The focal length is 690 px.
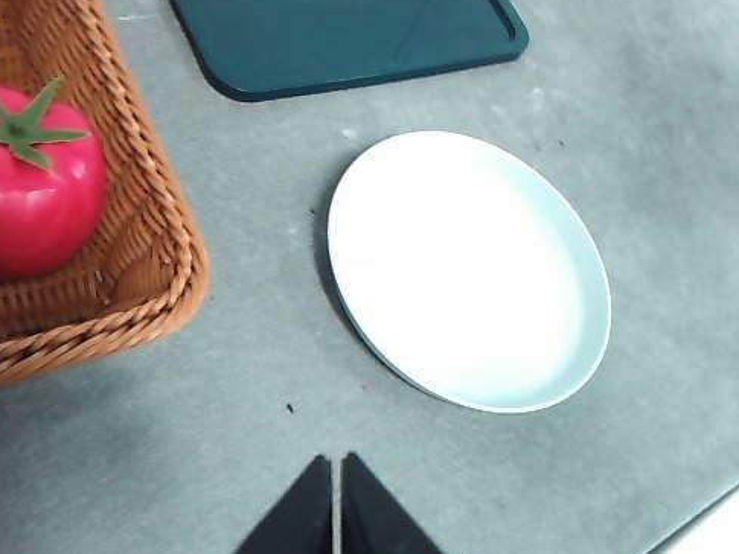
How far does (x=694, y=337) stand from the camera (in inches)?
19.02

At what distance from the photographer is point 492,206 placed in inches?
18.21

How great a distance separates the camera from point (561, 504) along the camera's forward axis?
38.2 cm

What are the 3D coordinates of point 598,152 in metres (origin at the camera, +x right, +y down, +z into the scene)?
(0.172, -0.093, 0.537)

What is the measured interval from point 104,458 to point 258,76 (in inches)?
9.76

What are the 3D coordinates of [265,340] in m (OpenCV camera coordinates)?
(-0.054, 0.033, 0.359)

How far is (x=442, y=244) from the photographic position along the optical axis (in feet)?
1.416

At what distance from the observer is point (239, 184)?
39.7 cm

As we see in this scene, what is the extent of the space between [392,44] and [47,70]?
0.238 m

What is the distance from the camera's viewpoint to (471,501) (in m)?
0.362

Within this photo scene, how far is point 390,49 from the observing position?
0.494 meters

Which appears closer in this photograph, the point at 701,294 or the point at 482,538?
the point at 482,538

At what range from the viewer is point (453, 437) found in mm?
375

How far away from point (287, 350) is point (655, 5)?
0.524 m

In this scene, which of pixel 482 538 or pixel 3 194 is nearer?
pixel 3 194

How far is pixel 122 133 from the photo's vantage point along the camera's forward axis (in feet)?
1.030

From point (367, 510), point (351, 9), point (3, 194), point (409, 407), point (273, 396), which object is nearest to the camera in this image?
point (367, 510)

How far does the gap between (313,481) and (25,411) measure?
239 mm

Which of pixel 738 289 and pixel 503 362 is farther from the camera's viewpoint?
pixel 738 289

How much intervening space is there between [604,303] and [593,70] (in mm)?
235

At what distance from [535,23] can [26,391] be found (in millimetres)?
478

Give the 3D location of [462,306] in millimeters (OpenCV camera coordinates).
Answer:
(55, 18, 415)

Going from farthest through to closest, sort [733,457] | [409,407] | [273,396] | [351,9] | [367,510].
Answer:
[351,9]
[733,457]
[409,407]
[273,396]
[367,510]
